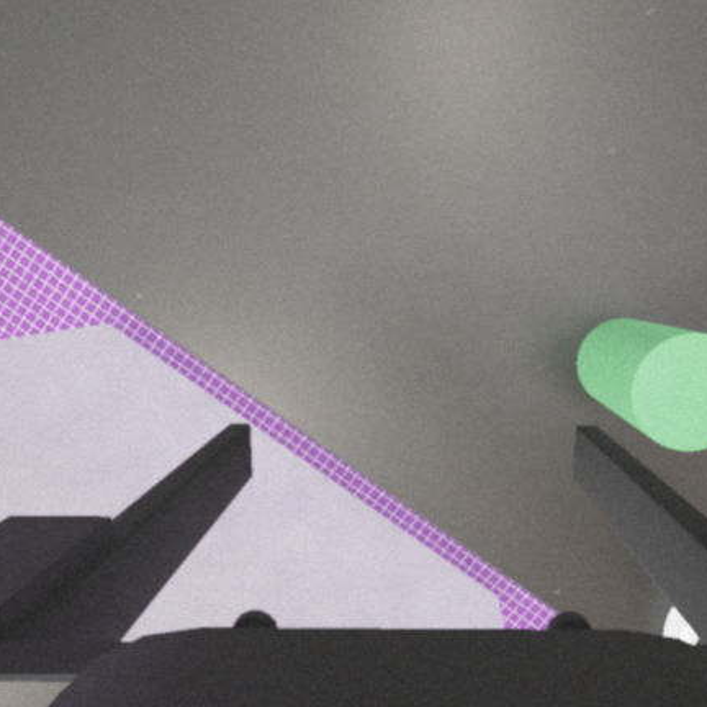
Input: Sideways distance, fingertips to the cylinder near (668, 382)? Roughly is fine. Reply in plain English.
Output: Should be 11 cm right.
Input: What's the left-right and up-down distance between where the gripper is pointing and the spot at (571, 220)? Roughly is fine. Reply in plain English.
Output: Move 9 cm right and 8 cm up to align with the spot at (571, 220).
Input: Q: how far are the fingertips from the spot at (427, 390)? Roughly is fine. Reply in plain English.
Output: 15 cm from the fingertips.
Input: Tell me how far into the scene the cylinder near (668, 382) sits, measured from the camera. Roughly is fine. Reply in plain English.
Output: Around 22 cm.
